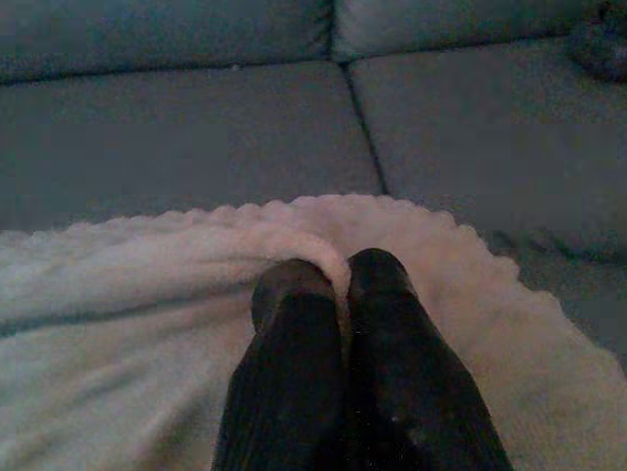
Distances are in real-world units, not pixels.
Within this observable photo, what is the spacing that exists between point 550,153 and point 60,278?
14.31 inches

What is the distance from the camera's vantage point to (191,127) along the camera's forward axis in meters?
0.400

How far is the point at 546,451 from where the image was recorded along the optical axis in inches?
3.04

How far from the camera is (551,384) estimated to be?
86mm

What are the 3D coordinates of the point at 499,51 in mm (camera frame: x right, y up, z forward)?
(193, 191, 473)

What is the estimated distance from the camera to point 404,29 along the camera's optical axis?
1.625ft

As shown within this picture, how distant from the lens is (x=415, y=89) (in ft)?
1.437

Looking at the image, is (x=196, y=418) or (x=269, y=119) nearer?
(x=196, y=418)

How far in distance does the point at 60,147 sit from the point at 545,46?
0.484 meters

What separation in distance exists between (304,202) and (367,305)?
0.074 meters

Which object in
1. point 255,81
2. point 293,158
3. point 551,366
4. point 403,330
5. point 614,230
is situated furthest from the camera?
point 255,81

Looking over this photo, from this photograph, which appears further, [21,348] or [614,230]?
[614,230]

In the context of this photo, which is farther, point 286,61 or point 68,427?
point 286,61

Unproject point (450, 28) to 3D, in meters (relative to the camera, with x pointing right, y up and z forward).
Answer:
(0.149, 0.225, 0.495)

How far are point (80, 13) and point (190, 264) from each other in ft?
1.573

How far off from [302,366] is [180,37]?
1.637ft

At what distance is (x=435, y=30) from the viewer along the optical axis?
1.624 ft

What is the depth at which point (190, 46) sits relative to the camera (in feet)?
1.591

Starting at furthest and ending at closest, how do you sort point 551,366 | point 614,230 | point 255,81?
point 255,81 → point 614,230 → point 551,366

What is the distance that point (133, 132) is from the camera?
39.6 cm

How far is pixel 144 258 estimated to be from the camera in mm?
105

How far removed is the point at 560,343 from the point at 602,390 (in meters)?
0.012

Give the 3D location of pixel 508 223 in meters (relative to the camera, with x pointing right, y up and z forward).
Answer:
(0.136, 0.008, 0.316)
